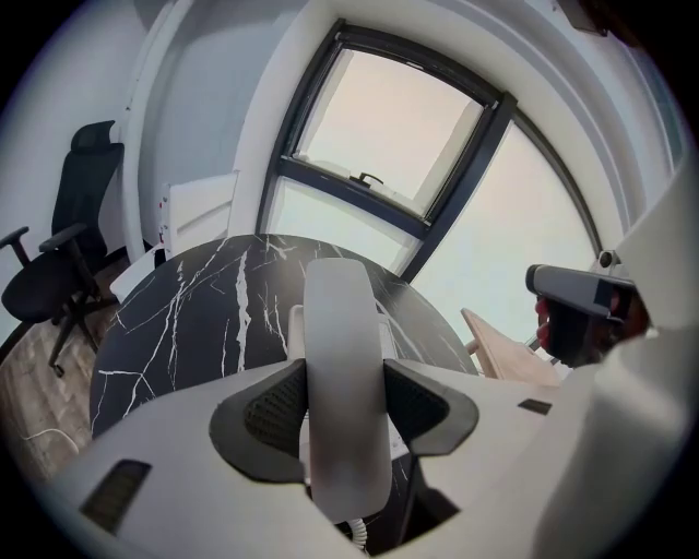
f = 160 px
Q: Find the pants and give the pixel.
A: No pants in this image.
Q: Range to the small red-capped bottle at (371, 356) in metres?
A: No small red-capped bottle visible.
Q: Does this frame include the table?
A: Yes.
